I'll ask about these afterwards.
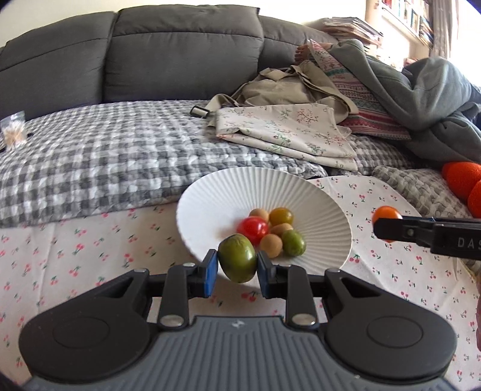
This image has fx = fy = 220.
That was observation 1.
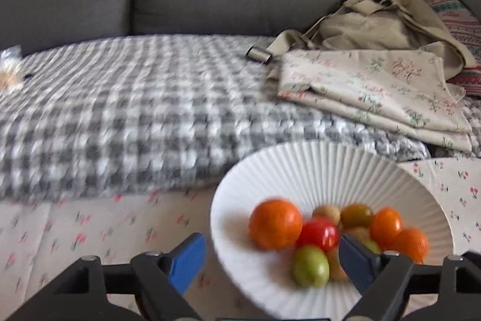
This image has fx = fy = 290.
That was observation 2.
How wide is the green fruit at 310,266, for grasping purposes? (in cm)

2.7

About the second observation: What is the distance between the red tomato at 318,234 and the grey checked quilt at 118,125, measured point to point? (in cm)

24.3

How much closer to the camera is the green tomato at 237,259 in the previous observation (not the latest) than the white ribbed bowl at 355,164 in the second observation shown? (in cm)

17.2

